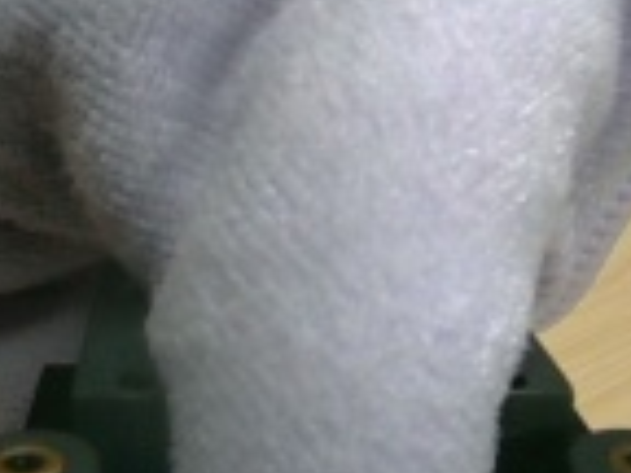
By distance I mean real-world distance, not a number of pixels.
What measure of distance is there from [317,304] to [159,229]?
19mm

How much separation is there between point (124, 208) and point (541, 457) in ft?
0.138

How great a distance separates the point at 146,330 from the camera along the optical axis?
84mm

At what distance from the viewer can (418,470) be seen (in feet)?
0.248

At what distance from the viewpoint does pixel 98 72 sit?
8.2 centimetres

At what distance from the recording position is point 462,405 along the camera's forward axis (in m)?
0.077

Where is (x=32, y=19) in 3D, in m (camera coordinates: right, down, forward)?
(-0.025, -0.019, 0.082)

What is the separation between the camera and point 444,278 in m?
0.076

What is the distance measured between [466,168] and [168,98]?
26mm

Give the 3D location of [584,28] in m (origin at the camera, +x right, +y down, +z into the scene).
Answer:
(0.021, -0.017, 0.080)

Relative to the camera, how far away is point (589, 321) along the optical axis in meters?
0.526

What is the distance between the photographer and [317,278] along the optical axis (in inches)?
2.99

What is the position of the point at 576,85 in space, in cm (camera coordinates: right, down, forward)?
(2.1, -1.2, 8.0)

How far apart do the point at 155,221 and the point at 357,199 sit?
0.82 inches

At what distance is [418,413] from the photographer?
0.075m

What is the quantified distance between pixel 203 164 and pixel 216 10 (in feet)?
0.043

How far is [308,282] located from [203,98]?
19 millimetres

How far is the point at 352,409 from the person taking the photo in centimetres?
7.5
